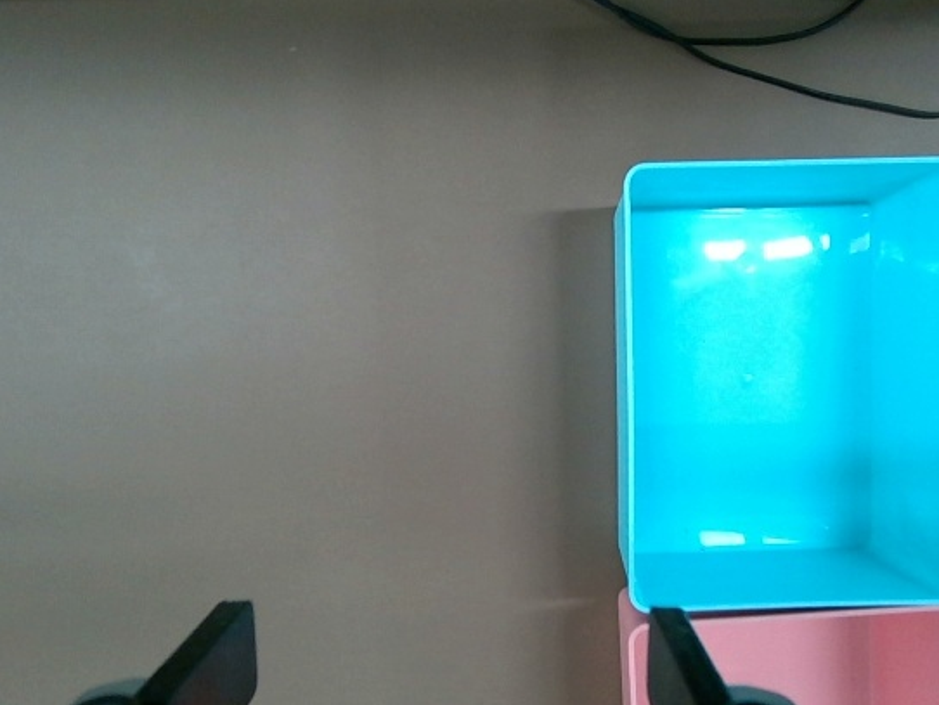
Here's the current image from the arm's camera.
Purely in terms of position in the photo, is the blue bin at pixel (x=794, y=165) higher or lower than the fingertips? higher
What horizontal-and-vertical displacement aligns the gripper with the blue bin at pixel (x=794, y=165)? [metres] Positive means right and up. [0.219, 0.171]
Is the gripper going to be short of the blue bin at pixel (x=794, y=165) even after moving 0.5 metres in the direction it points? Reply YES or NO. NO
